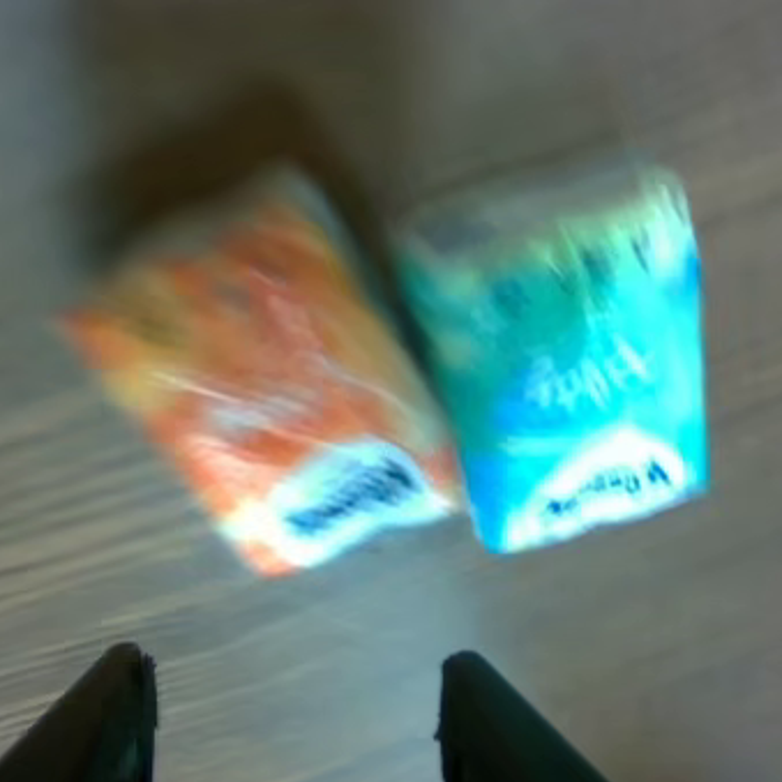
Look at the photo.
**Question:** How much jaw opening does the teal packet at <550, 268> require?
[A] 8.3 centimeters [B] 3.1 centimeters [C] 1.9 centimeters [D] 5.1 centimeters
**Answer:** D

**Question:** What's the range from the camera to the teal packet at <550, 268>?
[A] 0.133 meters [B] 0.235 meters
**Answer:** A

